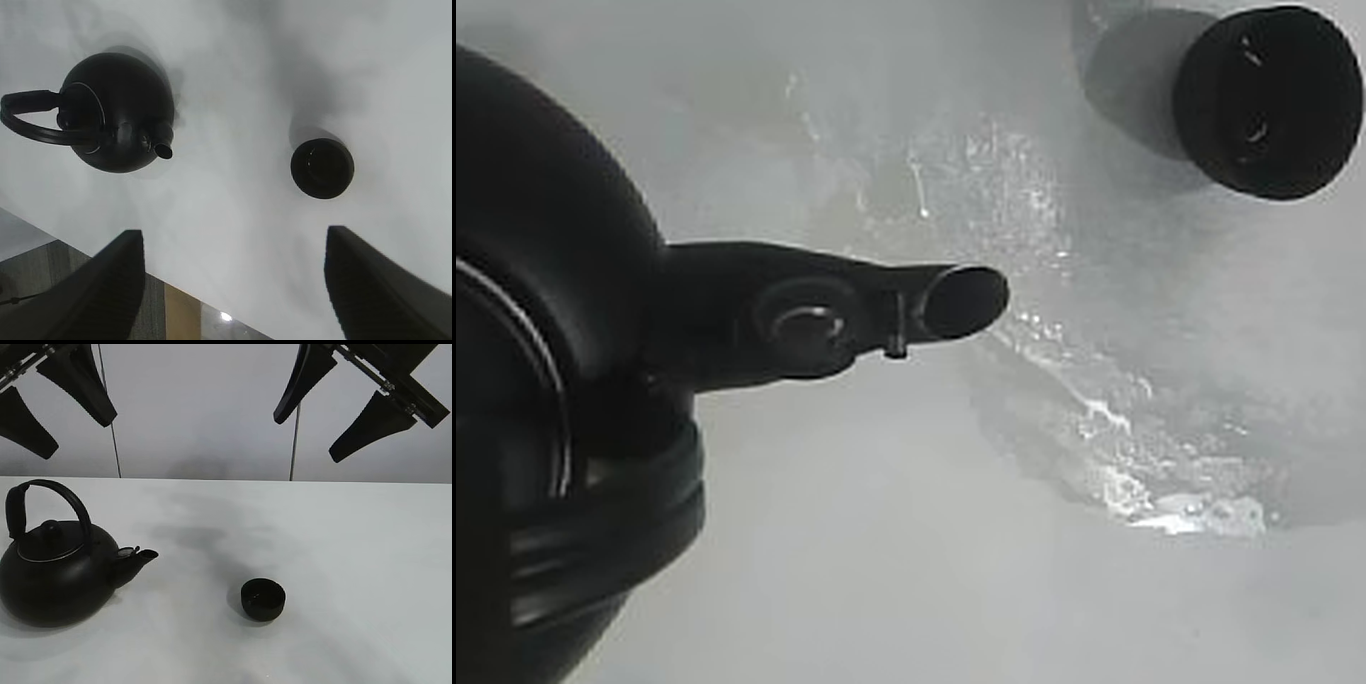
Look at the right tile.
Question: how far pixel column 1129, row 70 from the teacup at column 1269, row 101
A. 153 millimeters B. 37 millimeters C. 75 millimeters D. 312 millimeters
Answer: B

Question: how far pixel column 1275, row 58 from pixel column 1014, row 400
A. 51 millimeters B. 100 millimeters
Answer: B

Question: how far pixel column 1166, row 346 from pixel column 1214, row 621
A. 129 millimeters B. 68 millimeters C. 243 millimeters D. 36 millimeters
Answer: B

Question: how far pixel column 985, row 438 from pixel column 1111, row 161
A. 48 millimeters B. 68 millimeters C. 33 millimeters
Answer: B

